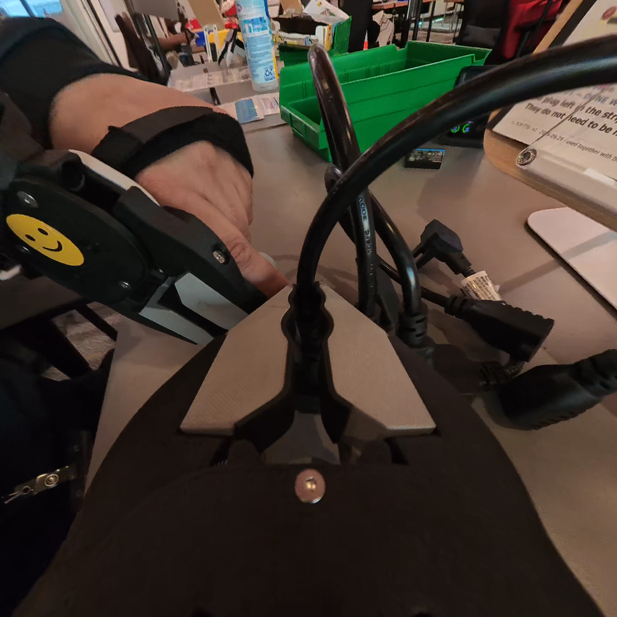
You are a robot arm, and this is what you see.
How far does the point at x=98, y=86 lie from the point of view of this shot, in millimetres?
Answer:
around 125 millimetres
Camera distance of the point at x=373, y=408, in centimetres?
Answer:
around 6.8 centimetres
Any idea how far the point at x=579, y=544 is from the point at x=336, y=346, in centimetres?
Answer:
around 16.9 centimetres
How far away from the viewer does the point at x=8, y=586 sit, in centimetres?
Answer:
around 20.4 centimetres
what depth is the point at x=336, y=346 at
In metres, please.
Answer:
around 0.089 metres
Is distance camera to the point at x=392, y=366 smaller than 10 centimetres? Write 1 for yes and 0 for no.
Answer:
1
